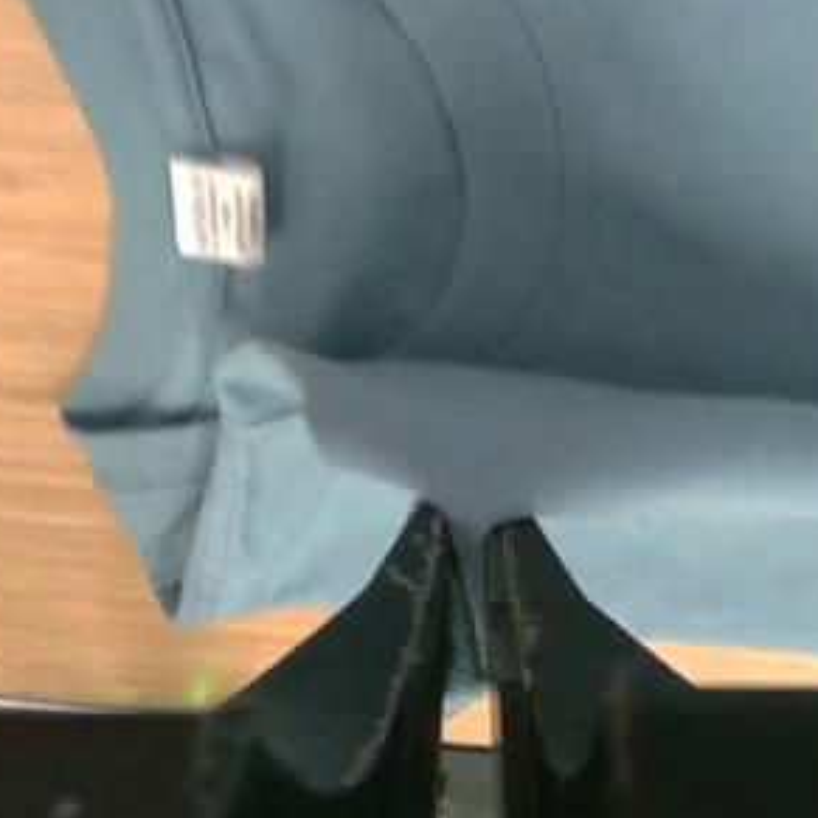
1. How broad is the white label near 220,195?
0.020 m.
2. Depth of the white label near 220,195 from the viewer?
0.249 m.
